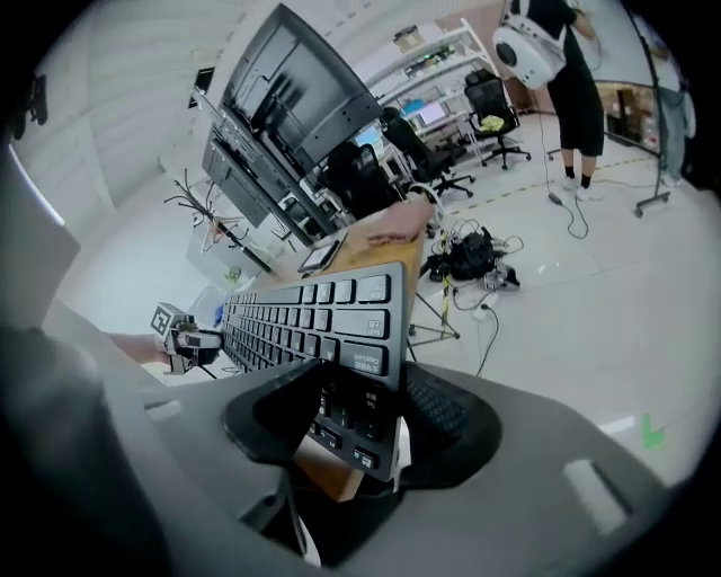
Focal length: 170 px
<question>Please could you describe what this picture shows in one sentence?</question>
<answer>A gripper holds a black keyboard up at an angle in a bright workspace, with large screens, desks, office chairs, cables on the white floor and people standing in the background.</answer>
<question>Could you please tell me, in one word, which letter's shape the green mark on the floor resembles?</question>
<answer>L</answer>
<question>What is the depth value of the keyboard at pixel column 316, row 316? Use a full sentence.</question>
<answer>The depth of the keyboard at pixel column 316, row 316 is 11.1 cm.</answer>
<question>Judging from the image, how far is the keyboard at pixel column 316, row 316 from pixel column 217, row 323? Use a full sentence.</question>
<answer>The segment joining the keyboard at pixel column 316, row 316 and pixel column 217, row 323 has a length of 140.3 cm.</answer>
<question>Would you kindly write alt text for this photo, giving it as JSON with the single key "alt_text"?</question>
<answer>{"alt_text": "Fisheye view of a black keyboard held between dark gripper jaws, with office chairs, desks and people in a bright room behind."}</answer>
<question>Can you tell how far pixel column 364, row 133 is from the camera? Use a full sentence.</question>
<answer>The camera is separated from pixel column 364, row 133 by 177.1 cm.</answer>
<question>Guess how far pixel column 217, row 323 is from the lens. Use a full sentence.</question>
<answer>Seen from the camera, pixel column 217, row 323 lies at a depth of 103.0 cm.</answer>
